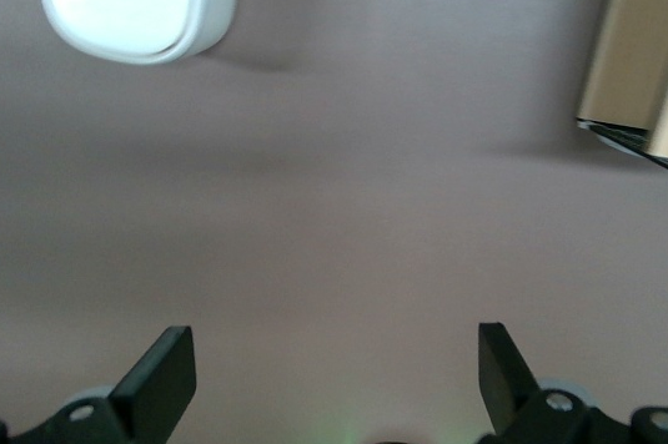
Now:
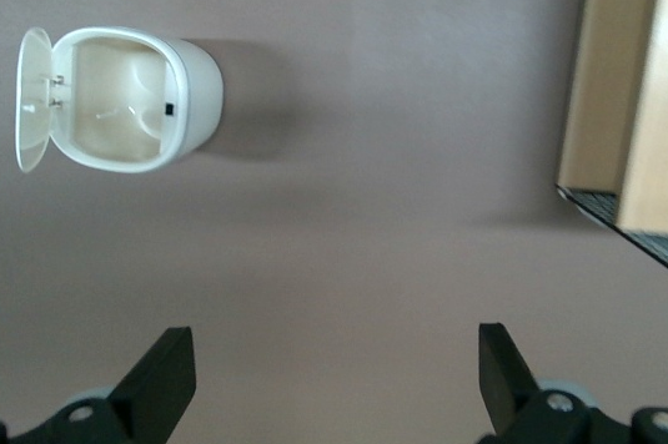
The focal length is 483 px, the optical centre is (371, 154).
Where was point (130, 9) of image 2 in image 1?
out of view
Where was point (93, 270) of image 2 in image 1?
[86, 175]
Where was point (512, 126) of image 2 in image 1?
[539, 52]
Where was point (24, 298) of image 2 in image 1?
[11, 201]
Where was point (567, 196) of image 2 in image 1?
[589, 126]
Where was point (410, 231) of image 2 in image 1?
[422, 155]
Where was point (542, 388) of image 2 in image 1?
on the gripper
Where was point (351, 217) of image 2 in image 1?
[363, 136]
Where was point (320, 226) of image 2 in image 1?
[330, 144]
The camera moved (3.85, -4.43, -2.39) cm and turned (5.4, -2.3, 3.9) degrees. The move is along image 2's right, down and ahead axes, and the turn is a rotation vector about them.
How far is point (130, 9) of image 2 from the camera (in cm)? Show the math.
In image 1: out of view, so can't triangulate
Depth by eye ≈ 55.1 cm
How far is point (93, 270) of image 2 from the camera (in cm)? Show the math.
In image 1: (86, 175)
Lens distortion: small
With the camera's turn undone = (86, 175) rotated by (-5.4, 2.3, -3.9) degrees = (112, 238)
Shift in y = 238 − 270 = -32 px
Pixels from centre = 238 − 154 = 84 px
Depth = (focal length × move down − pixels from centre × move ahead) / shift = (483 × (-4.43) − 84 × (-2.39)) / (-32) = (-2139.69 − (-200.76)) / (-32) = -1938.93 / (-32) = 60.6 cm
